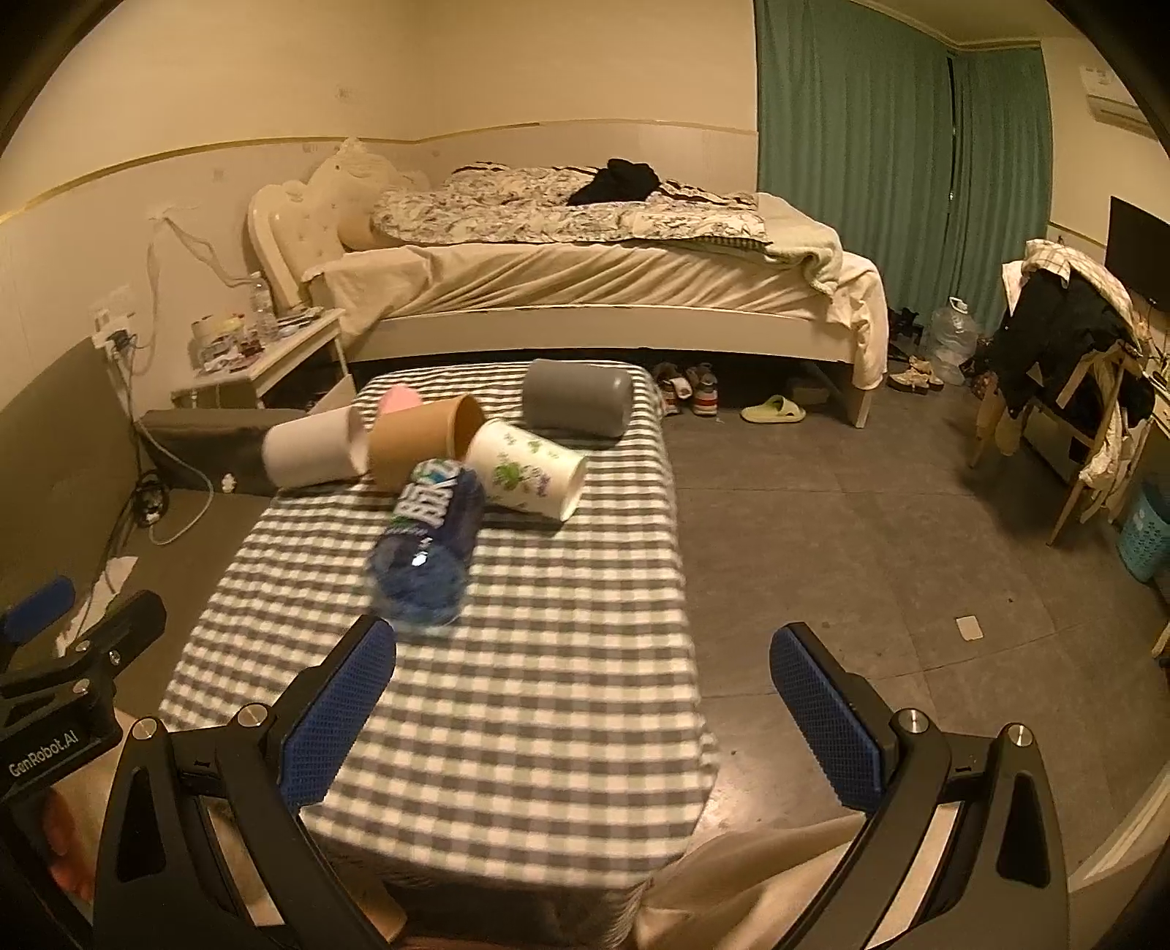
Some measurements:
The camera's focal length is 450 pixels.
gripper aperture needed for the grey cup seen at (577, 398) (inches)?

about 3.0 in

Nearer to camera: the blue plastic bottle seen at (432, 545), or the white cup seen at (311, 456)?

the blue plastic bottle

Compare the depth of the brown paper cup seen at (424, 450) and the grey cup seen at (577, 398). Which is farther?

the grey cup

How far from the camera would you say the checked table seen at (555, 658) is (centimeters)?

about 26.6 cm

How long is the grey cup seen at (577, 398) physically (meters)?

about 0.109 m

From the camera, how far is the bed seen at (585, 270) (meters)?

about 1.194 m

